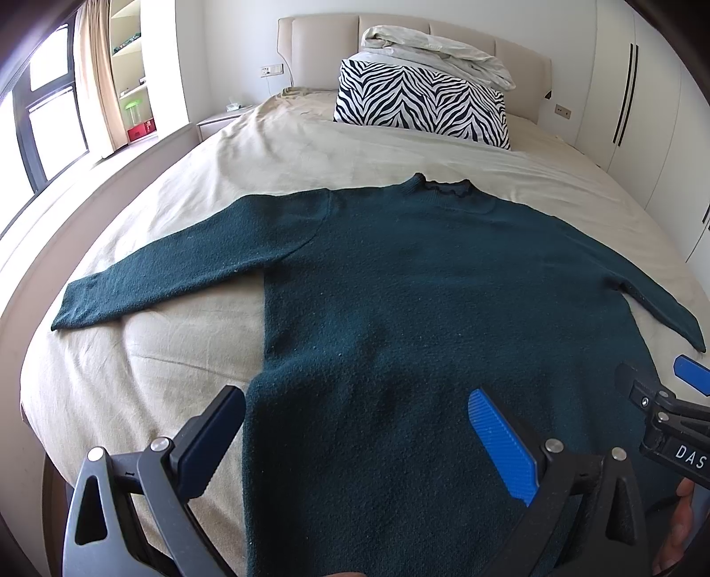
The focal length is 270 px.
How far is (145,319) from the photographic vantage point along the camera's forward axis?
0.223m

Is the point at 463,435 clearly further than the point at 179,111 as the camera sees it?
No

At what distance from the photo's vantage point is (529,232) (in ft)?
1.117

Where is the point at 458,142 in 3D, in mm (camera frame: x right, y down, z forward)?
(291, -464, 625)

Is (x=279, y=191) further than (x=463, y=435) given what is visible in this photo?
Yes

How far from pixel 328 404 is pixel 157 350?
0.559 ft

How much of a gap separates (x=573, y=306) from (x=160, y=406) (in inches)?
17.17

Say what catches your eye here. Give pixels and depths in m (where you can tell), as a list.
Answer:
- zebra-print pillow (422, 104): 0.662 m
- dark green knitted sweater (400, 289): 0.258 m
- bed sheet (187, 213): 0.346 m
- crumpled white blanket (439, 53)

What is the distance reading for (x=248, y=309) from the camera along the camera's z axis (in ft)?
0.783

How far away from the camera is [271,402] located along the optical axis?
0.170 metres

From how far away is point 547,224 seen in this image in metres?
0.358

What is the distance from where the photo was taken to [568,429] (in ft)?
0.517

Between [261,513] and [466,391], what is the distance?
170 mm

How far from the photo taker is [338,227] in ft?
1.032

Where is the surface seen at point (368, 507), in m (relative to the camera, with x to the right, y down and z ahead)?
(0.008, 0.127, 0.139)

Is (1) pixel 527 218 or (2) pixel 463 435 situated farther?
(1) pixel 527 218

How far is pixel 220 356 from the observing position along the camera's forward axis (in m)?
0.206

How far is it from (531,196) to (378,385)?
507 millimetres
